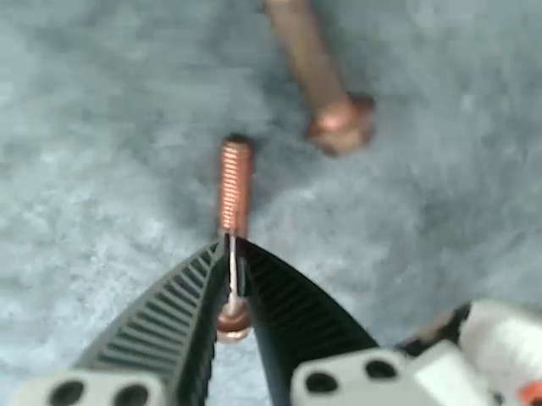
The camera is separated from the copper bolt at (235, 181) by 4.1 inches.
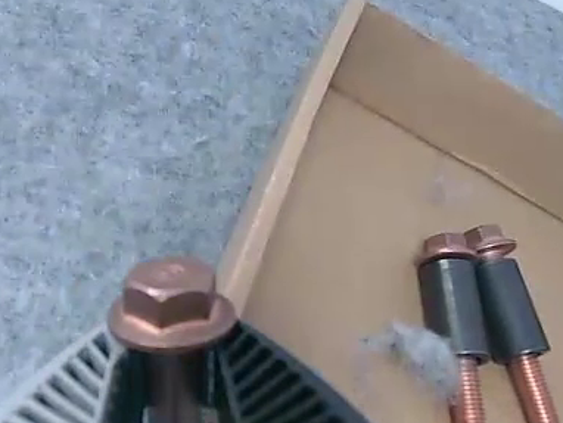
The camera is separated from the box at (288, 177) by 7.0 inches.
